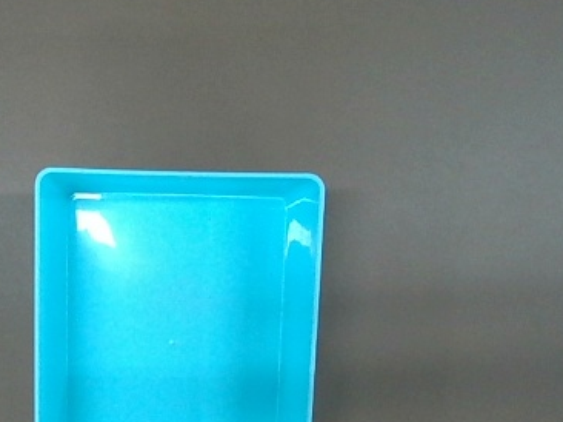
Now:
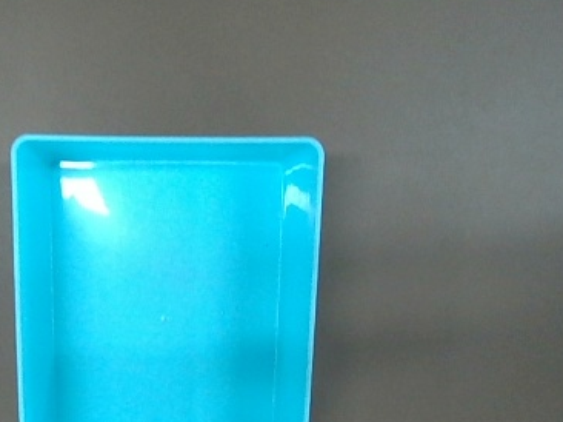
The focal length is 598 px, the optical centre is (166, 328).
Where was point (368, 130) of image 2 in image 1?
[366, 168]
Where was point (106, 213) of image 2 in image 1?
[114, 243]
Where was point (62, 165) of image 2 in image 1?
[76, 197]
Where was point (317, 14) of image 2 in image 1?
[319, 62]
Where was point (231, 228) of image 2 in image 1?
[237, 258]
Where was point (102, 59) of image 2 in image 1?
[119, 100]
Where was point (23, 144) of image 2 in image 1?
[46, 176]
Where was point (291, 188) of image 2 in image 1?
[294, 224]
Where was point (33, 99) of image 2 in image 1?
[54, 136]
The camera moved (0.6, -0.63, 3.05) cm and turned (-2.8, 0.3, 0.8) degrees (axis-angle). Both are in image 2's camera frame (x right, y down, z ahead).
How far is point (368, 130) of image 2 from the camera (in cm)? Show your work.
Match in image 1: (366, 168)
Lens distortion: small
With the camera's turn undone = (366, 168) rotated by (2.8, -0.3, -0.8) degrees = (363, 134)
Shift in x = 363 - 368 = -5 px, too small to triangulate
Depth ≈ 55.4 cm
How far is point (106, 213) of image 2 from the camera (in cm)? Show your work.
Match in image 1: (114, 243)
Lens distortion: small
With the camera's turn undone = (114, 243) rotated by (2.8, -0.3, -0.8) degrees = (109, 214)
Shift in x = 109 - 106 = 3 px, too small to triangulate
Depth ≈ 56.6 cm
